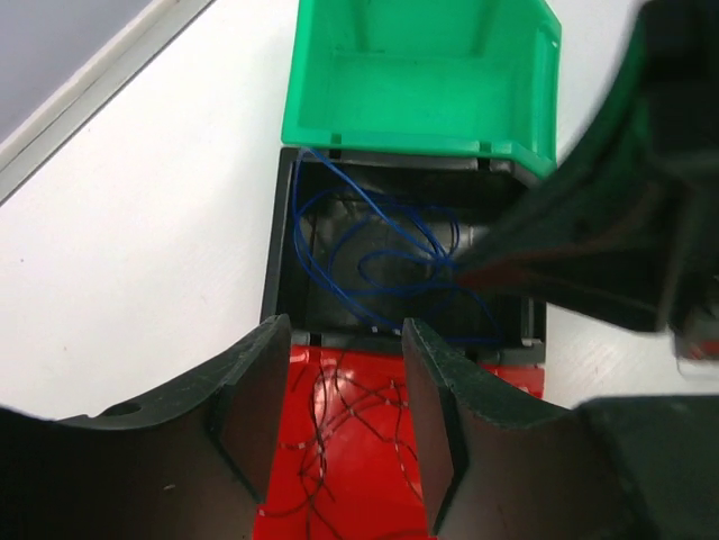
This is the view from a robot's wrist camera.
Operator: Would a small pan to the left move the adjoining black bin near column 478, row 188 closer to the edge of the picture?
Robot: yes
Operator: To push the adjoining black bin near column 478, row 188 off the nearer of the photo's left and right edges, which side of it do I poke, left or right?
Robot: left
